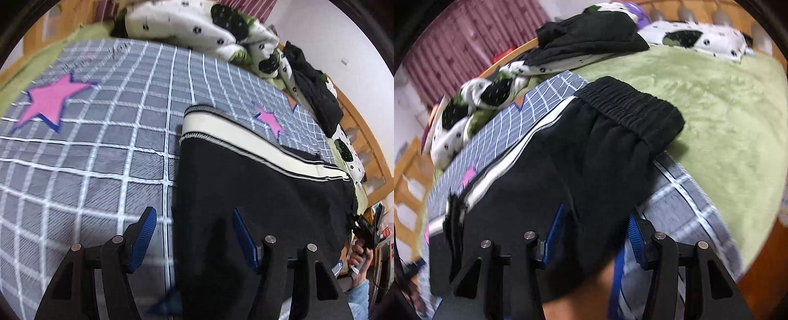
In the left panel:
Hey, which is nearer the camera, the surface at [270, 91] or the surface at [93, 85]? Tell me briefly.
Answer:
That would be the surface at [93, 85].
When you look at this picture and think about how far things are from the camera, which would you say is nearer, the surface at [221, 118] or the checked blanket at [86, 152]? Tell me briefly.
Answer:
That's the checked blanket at [86, 152].
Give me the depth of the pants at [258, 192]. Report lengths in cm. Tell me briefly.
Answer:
15.9 centimeters.
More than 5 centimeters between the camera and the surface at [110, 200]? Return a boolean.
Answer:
true
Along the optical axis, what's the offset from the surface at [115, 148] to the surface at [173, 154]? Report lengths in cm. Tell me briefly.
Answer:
Looks like 2.5 centimeters.
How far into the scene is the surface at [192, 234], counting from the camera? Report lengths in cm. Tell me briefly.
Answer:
11.8 centimeters from the camera.
